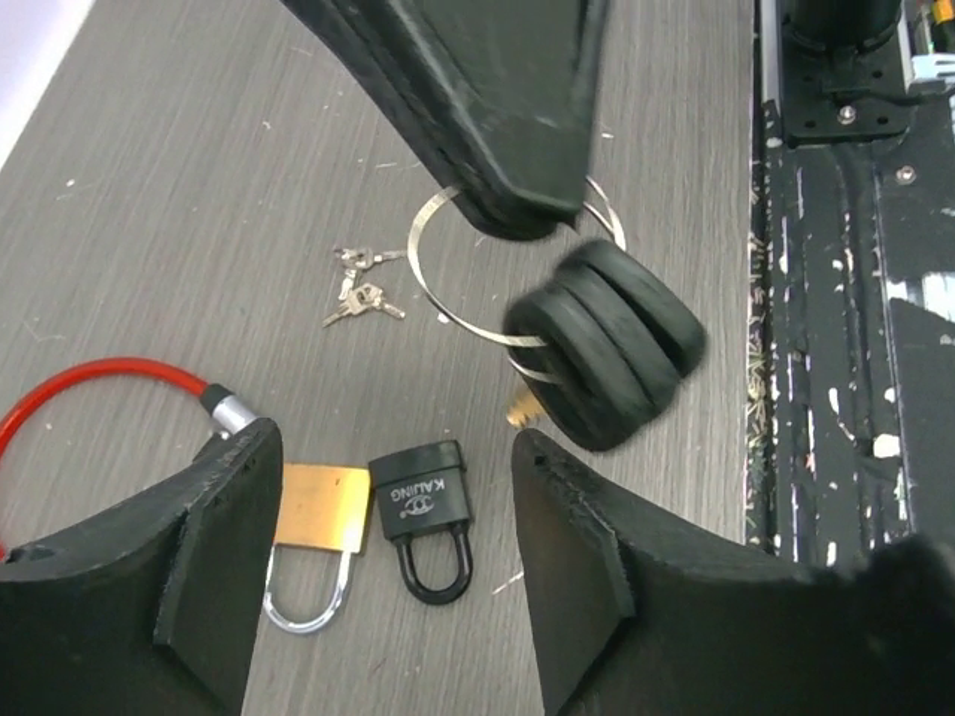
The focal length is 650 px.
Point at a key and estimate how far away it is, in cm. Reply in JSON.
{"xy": [369, 294], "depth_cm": 46.7}
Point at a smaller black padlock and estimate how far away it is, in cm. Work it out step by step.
Pixel: (418, 476)
Edge pixels: (412, 448), (448, 603)
Apparent span = sqrt((448 - 412)^2 + (603 - 448)^2) = 159 px
Physical span ≈ 8.8 cm
Depth = focal length * physical span / apparent span = 650 * 8.8 / 159 = 36.0 cm
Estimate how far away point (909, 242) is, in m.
0.38
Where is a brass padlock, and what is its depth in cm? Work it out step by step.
Pixel: (321, 522)
Edge pixels: (302, 633), (330, 465)
Apparent span = sqrt((330 - 302)^2 + (633 - 465)^2) = 170 px
Physical span ≈ 9.9 cm
Depth = focal length * physical span / apparent span = 650 * 9.9 / 170 = 37.9 cm
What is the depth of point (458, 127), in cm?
8.3
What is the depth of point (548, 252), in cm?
44.5
